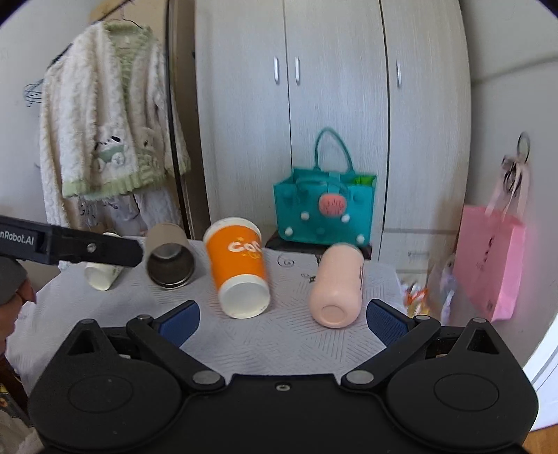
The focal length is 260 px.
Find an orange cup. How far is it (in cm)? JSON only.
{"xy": [239, 270], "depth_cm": 29.2}
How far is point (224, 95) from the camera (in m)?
0.828
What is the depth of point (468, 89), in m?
0.654
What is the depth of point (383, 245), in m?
0.986
